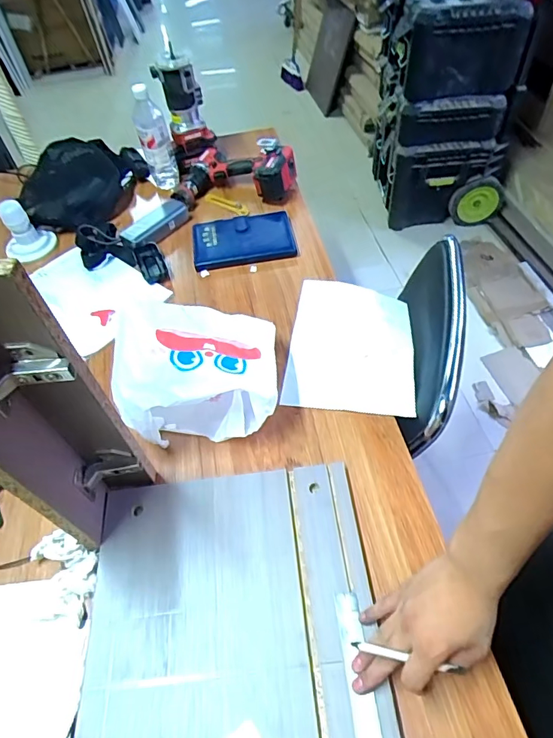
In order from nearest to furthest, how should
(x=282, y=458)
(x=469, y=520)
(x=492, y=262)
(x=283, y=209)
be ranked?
(x=469, y=520) < (x=282, y=458) < (x=283, y=209) < (x=492, y=262)

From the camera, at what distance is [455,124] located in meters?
1.707

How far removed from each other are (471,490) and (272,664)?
1043mm

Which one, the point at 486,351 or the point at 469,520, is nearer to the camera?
the point at 469,520

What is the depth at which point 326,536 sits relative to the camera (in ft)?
1.900

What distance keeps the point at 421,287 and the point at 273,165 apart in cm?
42.0

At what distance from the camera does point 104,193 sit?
3.418 ft

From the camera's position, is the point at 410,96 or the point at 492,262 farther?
the point at 492,262

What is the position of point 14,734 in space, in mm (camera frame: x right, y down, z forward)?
(-280, 391, 483)

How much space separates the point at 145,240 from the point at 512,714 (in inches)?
37.15

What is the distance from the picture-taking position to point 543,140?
6.826 ft

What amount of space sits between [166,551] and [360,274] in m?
1.601

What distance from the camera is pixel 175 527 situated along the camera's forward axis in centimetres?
58.9

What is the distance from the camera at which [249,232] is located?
961 millimetres

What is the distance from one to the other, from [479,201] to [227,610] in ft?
6.487

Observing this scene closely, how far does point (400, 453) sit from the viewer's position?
0.646 m

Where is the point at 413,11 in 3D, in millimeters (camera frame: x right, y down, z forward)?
(466, -1216, 1539)

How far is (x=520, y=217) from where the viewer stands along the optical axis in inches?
77.76

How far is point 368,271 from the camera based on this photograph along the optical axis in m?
1.953

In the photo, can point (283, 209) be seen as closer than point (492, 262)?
Yes

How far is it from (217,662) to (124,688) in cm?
10.2

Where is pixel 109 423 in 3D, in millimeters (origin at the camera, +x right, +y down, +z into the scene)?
(-191, 62, 518)

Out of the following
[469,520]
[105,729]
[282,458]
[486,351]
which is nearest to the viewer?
[469,520]
